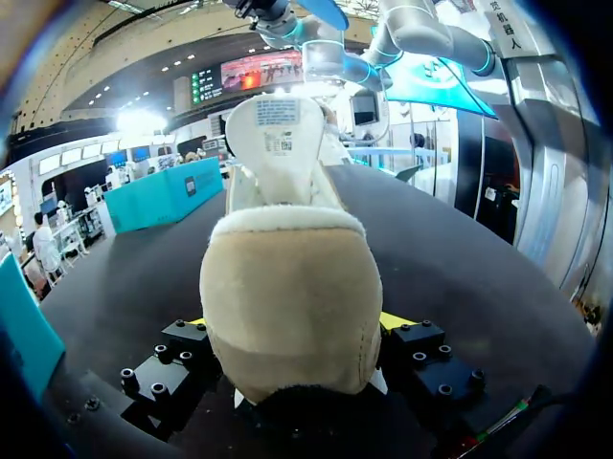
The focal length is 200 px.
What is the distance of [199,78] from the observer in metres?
4.630

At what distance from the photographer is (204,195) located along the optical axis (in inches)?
23.27

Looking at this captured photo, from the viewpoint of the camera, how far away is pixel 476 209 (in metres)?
1.268

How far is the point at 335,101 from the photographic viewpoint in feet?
16.316

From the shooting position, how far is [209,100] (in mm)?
5081

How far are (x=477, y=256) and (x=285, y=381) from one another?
0.279 meters

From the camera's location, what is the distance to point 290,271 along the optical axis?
0.170 ft

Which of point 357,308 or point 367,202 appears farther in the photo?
point 367,202

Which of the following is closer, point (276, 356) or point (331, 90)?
point (276, 356)

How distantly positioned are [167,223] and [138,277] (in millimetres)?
257

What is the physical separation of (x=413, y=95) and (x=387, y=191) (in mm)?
1112

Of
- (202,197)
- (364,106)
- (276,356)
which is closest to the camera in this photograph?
(276,356)

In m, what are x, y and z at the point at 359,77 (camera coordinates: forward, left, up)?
(0.405, -0.147, 0.416)

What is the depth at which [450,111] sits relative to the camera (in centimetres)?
124.8

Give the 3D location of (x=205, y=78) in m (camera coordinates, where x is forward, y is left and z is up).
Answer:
(4.660, 3.303, 5.202)

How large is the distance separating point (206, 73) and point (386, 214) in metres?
7.633

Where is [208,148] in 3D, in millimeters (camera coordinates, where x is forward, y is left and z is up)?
(5083, 2811, 2512)

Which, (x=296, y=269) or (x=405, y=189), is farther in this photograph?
(x=405, y=189)

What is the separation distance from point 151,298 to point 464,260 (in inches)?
15.39

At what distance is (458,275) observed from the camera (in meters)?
0.174

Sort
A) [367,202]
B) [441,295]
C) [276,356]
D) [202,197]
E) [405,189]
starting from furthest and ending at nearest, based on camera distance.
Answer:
[202,197]
[405,189]
[367,202]
[441,295]
[276,356]

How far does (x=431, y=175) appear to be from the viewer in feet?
5.341

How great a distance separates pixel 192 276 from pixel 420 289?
0.866ft
